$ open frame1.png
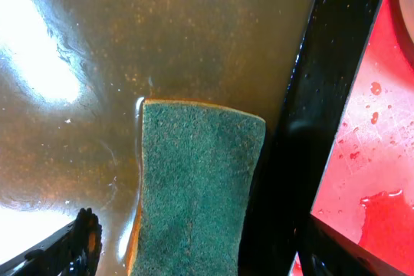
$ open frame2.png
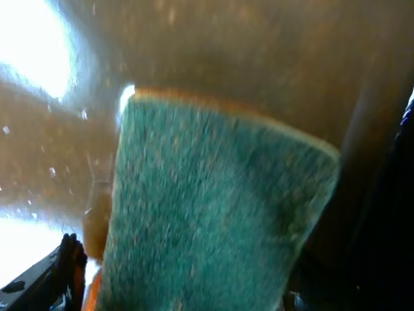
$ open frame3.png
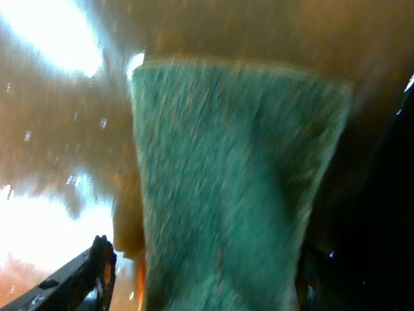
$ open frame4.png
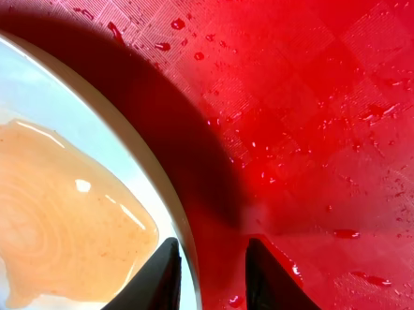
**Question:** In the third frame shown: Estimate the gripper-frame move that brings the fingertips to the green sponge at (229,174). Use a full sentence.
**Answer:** Your fingertips get to the green sponge at (229,174) if you move the hand 0.8cm to the right, 3.1cm up and 0.1cm forward.

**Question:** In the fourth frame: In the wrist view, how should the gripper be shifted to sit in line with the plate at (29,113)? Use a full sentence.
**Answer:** For a straight-on approach to the plate at (29,113), shift the end effector 6.2cm to the left and 3.7cm up.

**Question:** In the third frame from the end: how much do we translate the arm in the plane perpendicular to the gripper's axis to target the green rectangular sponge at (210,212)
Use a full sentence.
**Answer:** To center the green rectangular sponge at (210,212) on the tool axis, the gripper moves 0.8cm to the right and 2.1cm up.

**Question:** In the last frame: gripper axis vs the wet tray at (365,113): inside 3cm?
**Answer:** no

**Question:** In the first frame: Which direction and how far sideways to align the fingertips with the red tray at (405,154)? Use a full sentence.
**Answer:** The horizontal offset in the image from the tool tip to the red tray at (405,154) is 12.9cm to the right.

